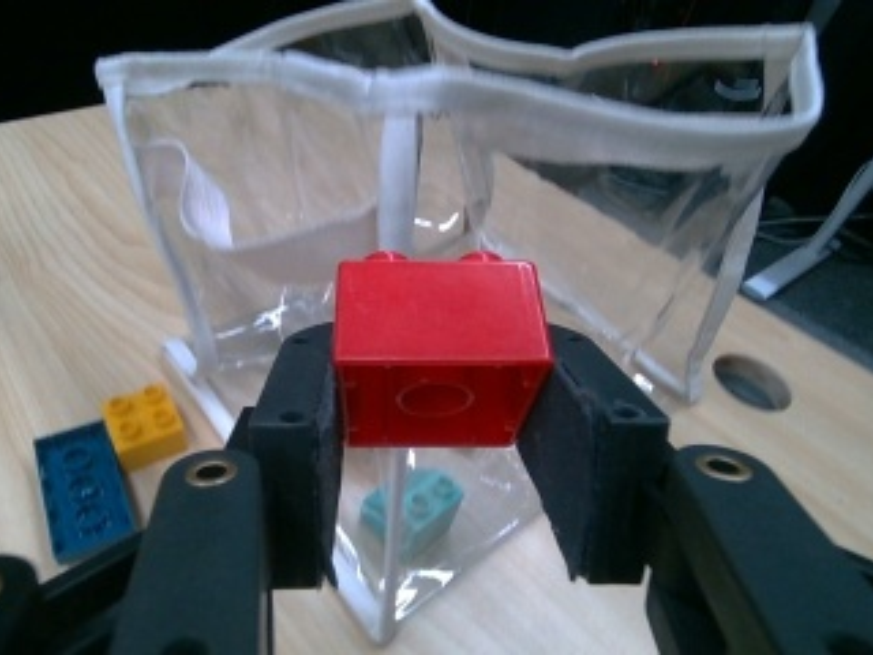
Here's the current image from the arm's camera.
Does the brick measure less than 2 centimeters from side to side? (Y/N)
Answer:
N.
